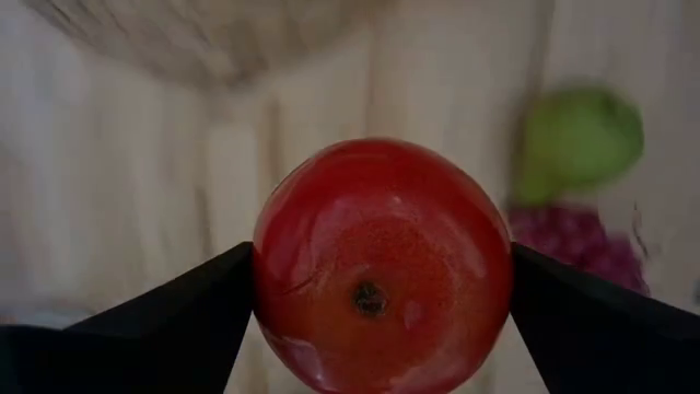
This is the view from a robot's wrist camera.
> Which way is the red apple seen at 382,263 from the fingertips, left or right, and how far, in meters? Just the number. Positive means left.
+0.002
> Depth of the red apple seen at 382,263 from the viewer, in meters? Just the number.
0.094
